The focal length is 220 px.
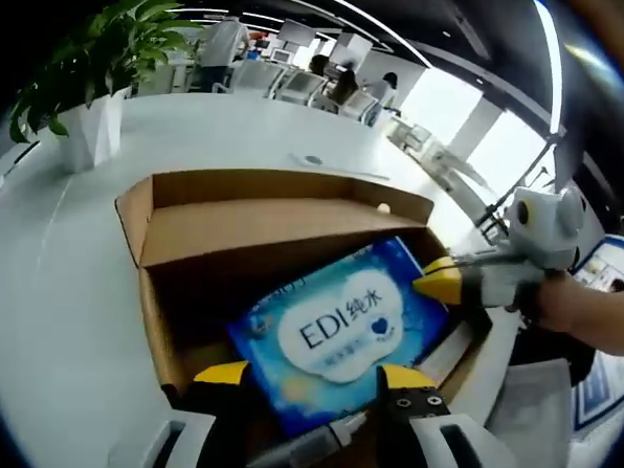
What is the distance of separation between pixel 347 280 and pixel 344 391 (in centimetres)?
8.7

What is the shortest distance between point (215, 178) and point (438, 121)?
5225 mm

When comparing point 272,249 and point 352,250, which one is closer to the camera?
point 272,249

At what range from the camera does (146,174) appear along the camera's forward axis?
0.263 m

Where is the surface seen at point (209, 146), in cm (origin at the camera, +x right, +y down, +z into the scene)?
(-19.6, -17.7, 37.6)

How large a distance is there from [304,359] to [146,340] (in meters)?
0.135

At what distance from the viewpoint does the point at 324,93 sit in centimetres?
285.2

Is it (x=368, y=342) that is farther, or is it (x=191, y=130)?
(x=191, y=130)

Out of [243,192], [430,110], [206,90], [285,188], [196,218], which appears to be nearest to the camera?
[196,218]

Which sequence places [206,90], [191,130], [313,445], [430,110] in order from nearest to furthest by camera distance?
[313,445] → [191,130] → [206,90] → [430,110]

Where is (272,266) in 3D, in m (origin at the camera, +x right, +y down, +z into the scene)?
(-0.028, 0.023, 0.153)

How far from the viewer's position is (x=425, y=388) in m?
0.071

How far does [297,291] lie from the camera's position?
0.523 ft

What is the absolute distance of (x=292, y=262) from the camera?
16.3 centimetres

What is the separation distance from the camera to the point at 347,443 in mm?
106

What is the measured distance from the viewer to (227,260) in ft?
0.415

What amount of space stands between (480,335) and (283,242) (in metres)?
0.239

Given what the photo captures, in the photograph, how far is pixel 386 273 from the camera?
0.610ft

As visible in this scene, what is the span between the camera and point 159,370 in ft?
0.210

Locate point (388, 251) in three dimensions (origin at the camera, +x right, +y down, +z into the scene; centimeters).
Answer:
(7.2, 1.6, 19.9)

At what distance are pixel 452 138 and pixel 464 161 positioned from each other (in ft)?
1.862

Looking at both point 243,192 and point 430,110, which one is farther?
point 430,110

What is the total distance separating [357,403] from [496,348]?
15.66 inches
